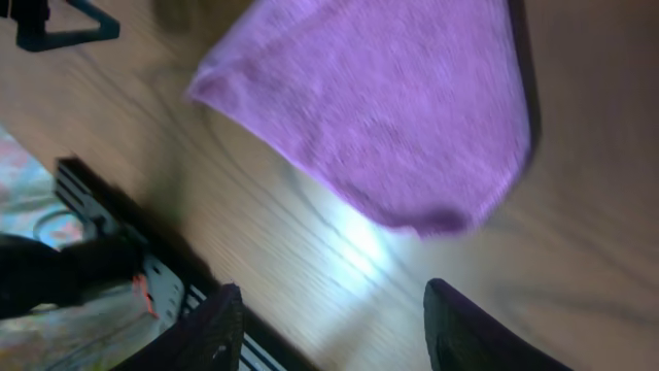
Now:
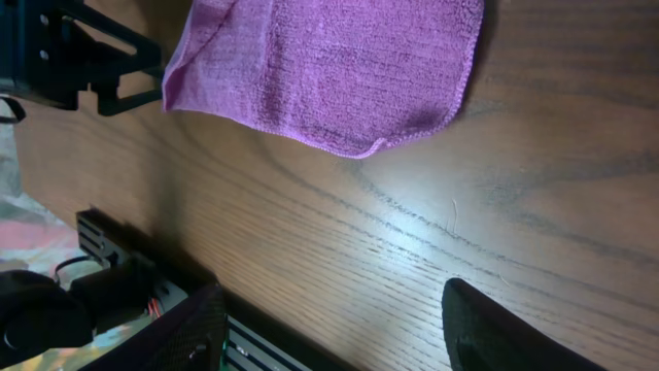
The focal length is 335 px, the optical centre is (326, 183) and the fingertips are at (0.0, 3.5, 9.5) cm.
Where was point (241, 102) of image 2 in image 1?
[283, 137]
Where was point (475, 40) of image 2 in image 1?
[510, 176]
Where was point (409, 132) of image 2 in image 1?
[436, 229]
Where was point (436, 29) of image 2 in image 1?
[482, 153]
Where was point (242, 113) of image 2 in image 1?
[281, 146]
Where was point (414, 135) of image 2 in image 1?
[440, 234]
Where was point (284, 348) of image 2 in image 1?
[267, 349]
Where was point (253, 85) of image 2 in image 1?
[298, 127]
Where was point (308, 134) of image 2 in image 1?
[338, 186]
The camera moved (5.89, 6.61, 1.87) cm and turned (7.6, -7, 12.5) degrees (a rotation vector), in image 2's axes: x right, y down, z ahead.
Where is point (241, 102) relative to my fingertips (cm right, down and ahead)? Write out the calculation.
Match in image 1: (283, 137)
Lens distortion: small
Corrected for the turn = (283, 137) rotated by (-7.6, 7, -12.5) degrees = (320, 187)
Disparity in y = 187 − 102 = 85 px
Pixels from centre = 187 − 183 = 4 px
Depth = (focal length × move down − pixels from centre × move ahead) / disparity = (335 × 6.61 − 4 × 1.87) / 85 = (2214.35 − 7.48) / 85 = 2206.87 / 85 = 26.0 cm
Right of the camera = (x − centre x) × depth / focal length = (241 − 326) × 26.0 / 335 = -6.6 cm
Down from the camera = (y − centre y) × depth / focal length = (102 − 183) × 26.0 / 335 = -6.3 cm
From the fingertips = (right, down, depth) − fingertips = (-6.6, -6.3, 26.0) − (0.0, 3.5, 9.5) = (-6.6, -9.8, 16.5) cm
Would closing now pinch that exact spot? no
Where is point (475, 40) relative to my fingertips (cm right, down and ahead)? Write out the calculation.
Match in image 1: (510, 176)
Lens distortion: small
Corrected for the turn = (510, 176) rotated by (-7.6, 7, -12.5) degrees = (565, 174)
Disparity in y = 174 − 40 = 134 px
Pixels from centre = 174 − 183 = -9 px
Depth = (focal length × move down − pixels from centre × move ahead) / disparity = (335 × 6.61 − (-9) × 1.87) / 134 = (2214.35 − (-16.83)) / 134 = 2231.18 / 134 = 16.7 cm
Right of the camera = (x − centre x) × depth / focal length = (475 − 326) × 16.7 / 335 = 7.4 cm
Down from the camera = (y − centre y) × depth / focal length = (40 − 183) × 16.7 / 335 = -7.1 cm
From the fingertips = (right, down, depth) − fingertips = (7.4, -7.1, 16.7) − (0.0, 3.5, 9.5) = (7.4, -10.6, 7.2) cm
Would closing now pinch that exact spot? no
